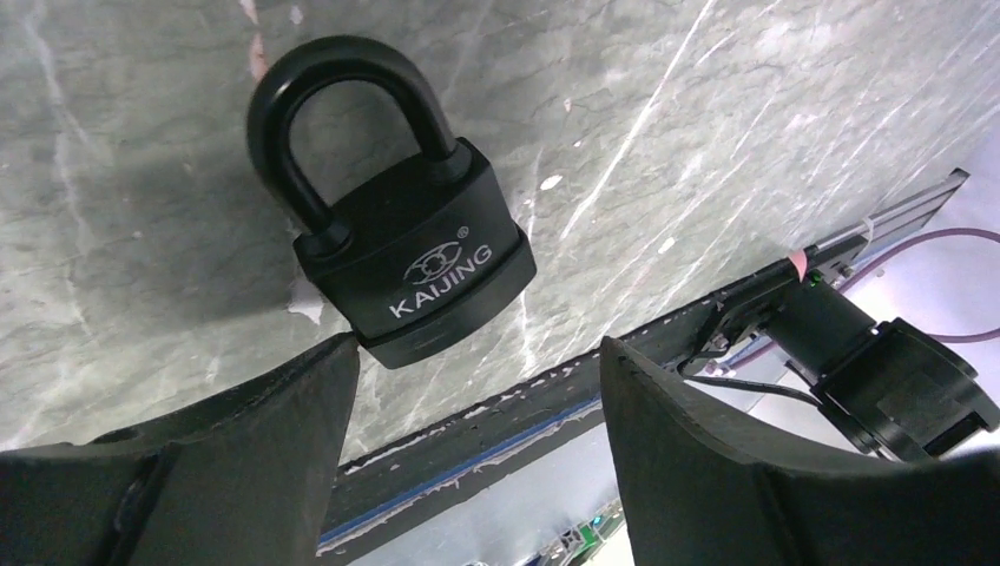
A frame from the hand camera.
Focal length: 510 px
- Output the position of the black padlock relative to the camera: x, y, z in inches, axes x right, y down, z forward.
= [-0.8, -0.3, 4.8]
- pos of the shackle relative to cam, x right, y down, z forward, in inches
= [-1.2, -1.7, 3.9]
